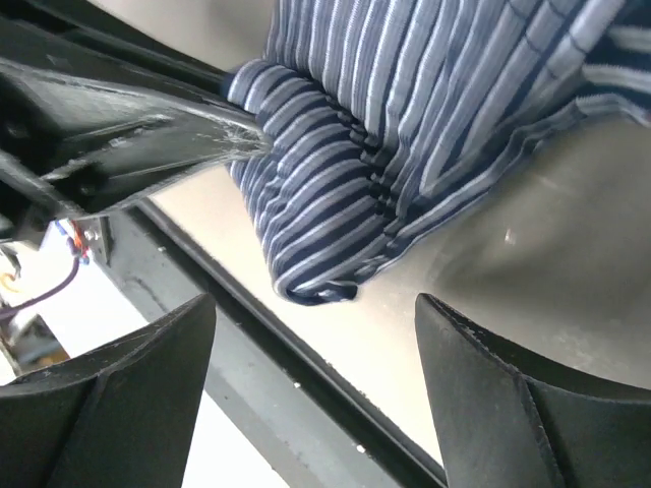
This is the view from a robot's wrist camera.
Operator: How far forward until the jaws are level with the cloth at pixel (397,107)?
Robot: Roughly 21 millimeters.
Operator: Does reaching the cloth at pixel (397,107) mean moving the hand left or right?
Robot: Hmm, right.
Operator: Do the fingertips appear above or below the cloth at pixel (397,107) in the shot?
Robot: The fingertips appear below the cloth at pixel (397,107) in the shot.
